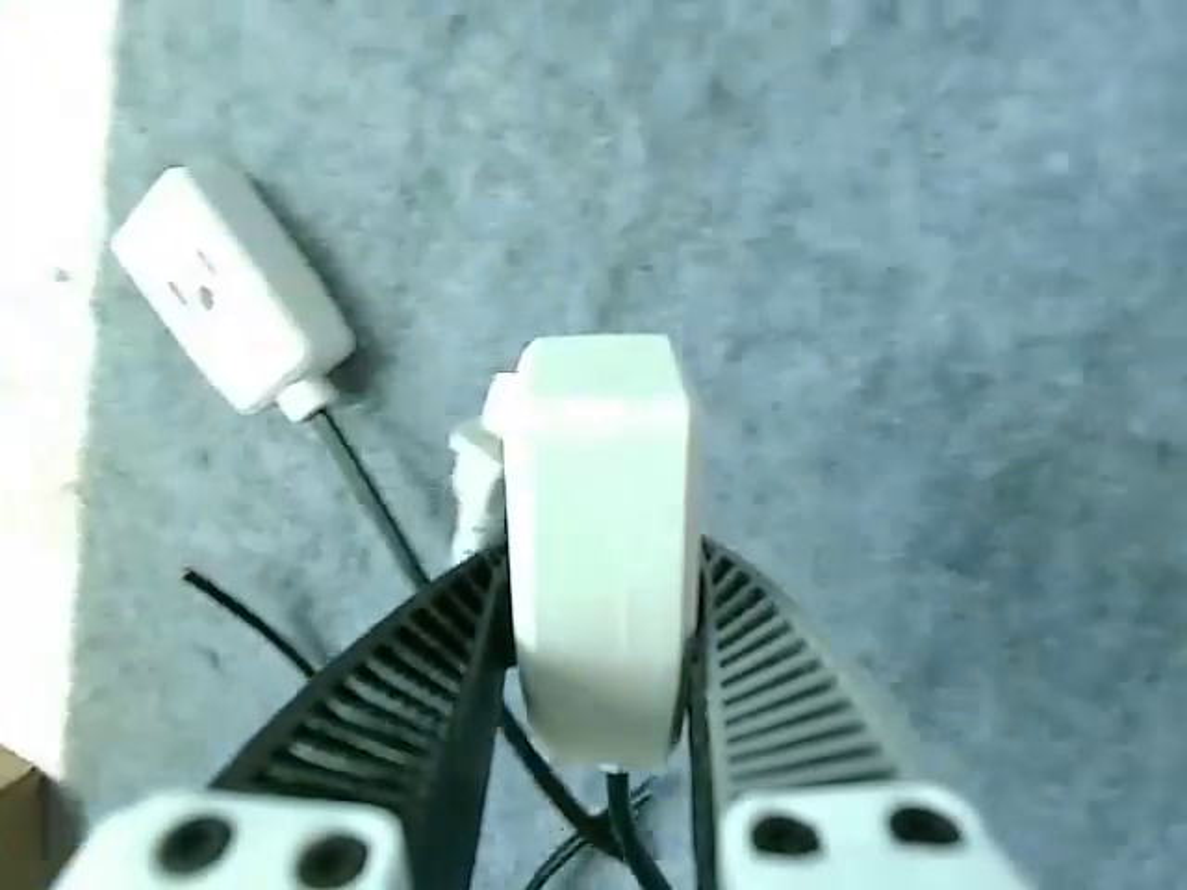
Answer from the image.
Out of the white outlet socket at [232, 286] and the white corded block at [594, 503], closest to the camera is the white corded block.
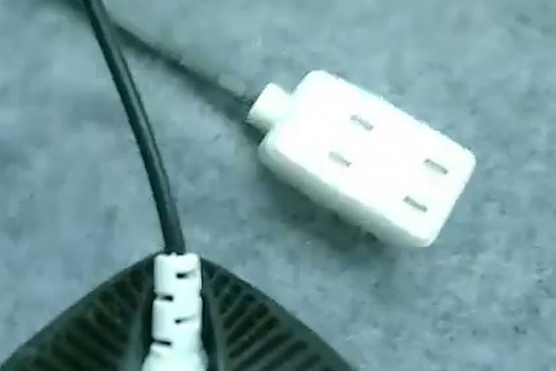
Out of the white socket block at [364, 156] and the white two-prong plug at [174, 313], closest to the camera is the white two-prong plug.
